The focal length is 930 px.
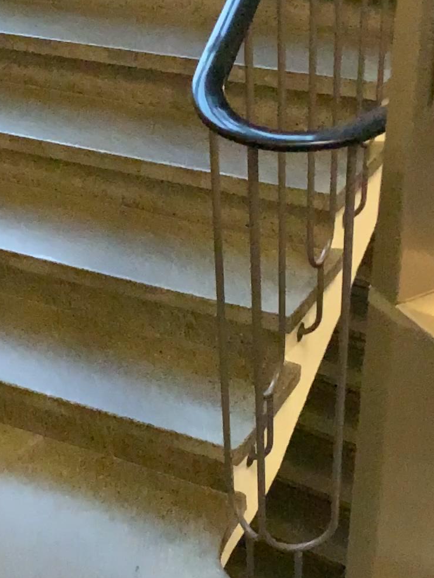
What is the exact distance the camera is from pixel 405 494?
1.25 metres

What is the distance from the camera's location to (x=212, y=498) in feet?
6.62

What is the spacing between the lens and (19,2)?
316 cm

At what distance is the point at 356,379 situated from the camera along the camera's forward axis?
117cm

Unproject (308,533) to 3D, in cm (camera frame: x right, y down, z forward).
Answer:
(19, 50, 188)

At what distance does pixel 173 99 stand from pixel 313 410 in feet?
3.85

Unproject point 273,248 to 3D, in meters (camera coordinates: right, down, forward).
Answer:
(0.14, -0.10, 2.28)

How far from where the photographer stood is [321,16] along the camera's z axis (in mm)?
2585

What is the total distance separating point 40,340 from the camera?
2285 millimetres

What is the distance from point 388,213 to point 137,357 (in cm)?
125

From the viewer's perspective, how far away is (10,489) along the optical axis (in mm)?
2042

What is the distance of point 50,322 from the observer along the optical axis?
7.69 feet

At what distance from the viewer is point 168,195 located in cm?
251

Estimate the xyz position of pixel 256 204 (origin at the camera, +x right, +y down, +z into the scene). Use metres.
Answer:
(0.10, -0.21, 2.39)
